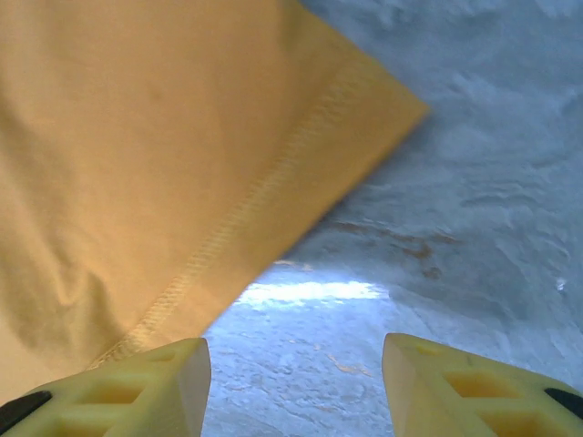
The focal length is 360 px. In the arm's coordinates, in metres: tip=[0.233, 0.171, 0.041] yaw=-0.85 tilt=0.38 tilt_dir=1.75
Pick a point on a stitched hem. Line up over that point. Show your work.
Stitched hem: at (247, 219)
Where the gripper would land: (322, 306)
Offset right in the picture ≈ -0.025 m
Offset up in the picture ≈ 0.029 m
Picture right, in the arm's axes = (cos(yaw), sin(yaw)) = (cos(-0.85), sin(-0.85)) = (0.660, -0.751)
Picture up, in the arm's axes = (-sin(yaw), cos(yaw)) = (0.751, 0.660)
Move = offset right × picture right + offset up × picture up = -0.025 × (0.660, -0.751) + 0.029 × (0.751, 0.660) = (0.005, 0.038) m
New position = tip + move = (0.233, 0.171) + (0.005, 0.038) = (0.238, 0.209) m
Distance to move = √(0.005² + 0.038²) = 0.038 m
Lined up before the move (within 0.02 m)? 0.038 ≥ 0.02, so no
